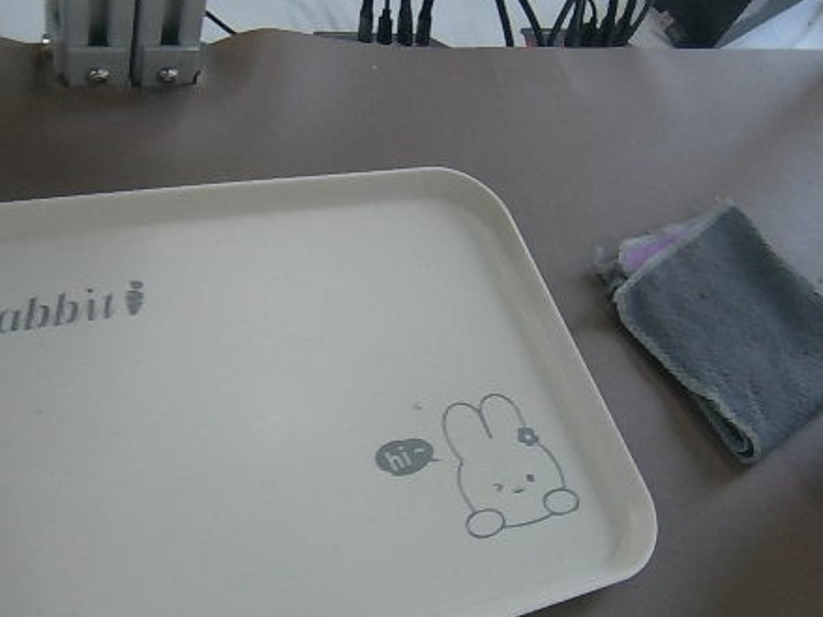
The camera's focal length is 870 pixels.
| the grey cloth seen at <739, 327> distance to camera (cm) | 47 |
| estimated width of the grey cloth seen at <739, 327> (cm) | 13 |
